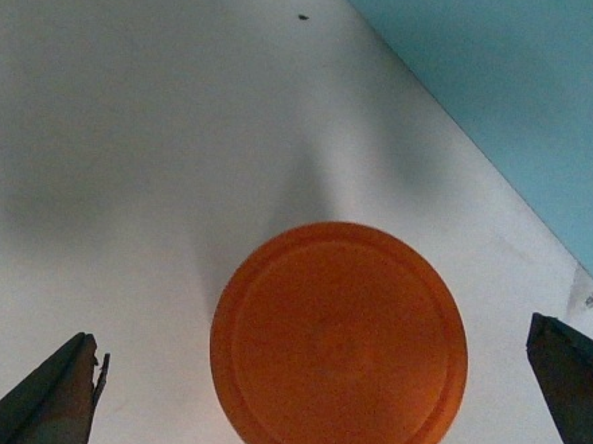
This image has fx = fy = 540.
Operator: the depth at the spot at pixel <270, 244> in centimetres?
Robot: 9.4
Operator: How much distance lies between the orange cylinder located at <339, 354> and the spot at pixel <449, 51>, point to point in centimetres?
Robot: 11.9
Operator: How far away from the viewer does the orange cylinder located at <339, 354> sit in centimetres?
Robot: 9.0
